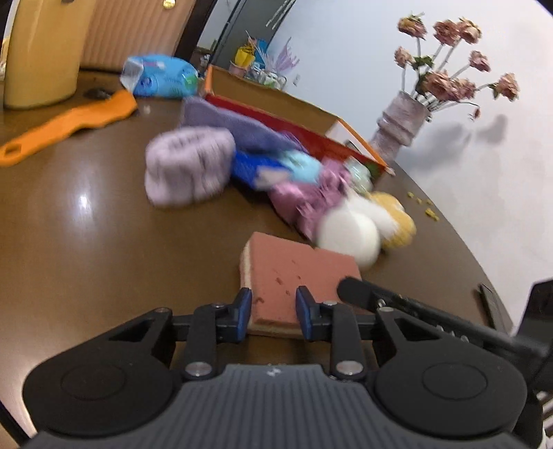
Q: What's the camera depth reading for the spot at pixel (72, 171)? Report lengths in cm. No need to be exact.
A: 19 cm.
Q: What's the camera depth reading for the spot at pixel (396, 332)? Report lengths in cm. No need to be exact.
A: 8 cm.
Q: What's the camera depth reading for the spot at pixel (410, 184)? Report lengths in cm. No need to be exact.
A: 78 cm.
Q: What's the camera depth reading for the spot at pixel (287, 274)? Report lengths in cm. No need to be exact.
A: 17 cm.
